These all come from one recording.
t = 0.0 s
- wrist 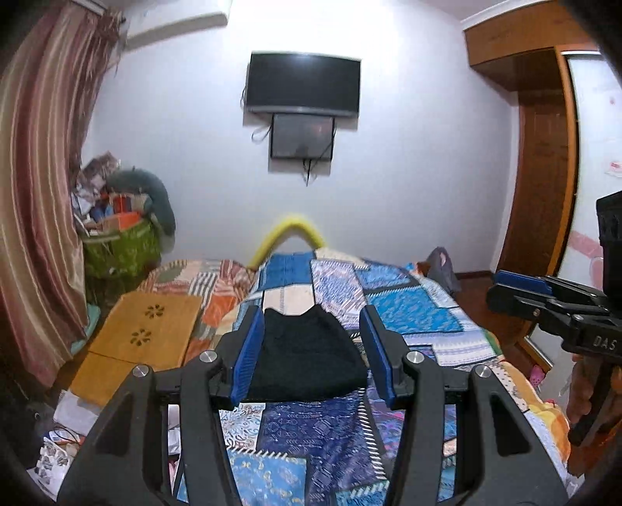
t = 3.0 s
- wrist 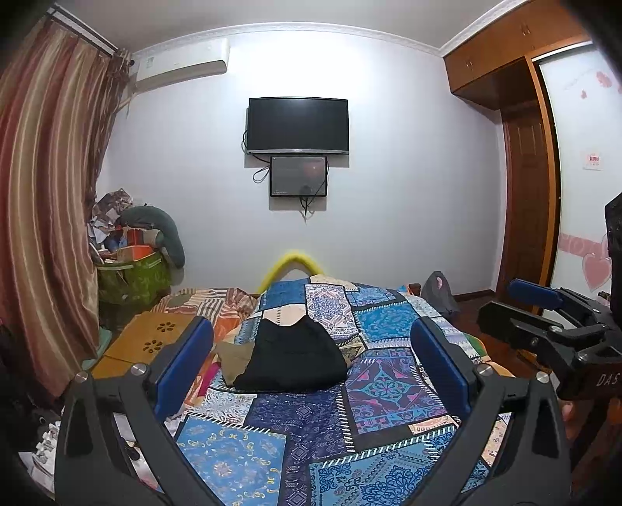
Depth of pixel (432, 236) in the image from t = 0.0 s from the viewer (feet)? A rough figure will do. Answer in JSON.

{"result_ft": 6}

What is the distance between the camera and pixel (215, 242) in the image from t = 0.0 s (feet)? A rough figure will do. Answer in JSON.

{"result_ft": 5}

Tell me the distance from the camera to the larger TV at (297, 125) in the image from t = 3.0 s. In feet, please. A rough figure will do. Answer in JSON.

{"result_ft": 5}

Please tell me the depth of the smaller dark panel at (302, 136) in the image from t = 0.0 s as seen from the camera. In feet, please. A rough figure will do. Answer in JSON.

{"result_ft": 5}

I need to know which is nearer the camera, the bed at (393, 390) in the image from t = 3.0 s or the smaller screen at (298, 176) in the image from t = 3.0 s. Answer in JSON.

{"result": "bed"}

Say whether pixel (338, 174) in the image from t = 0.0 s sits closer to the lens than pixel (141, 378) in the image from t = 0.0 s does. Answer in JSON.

{"result": false}

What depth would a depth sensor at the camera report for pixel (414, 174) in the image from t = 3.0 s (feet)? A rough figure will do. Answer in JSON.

{"result_ft": 6}

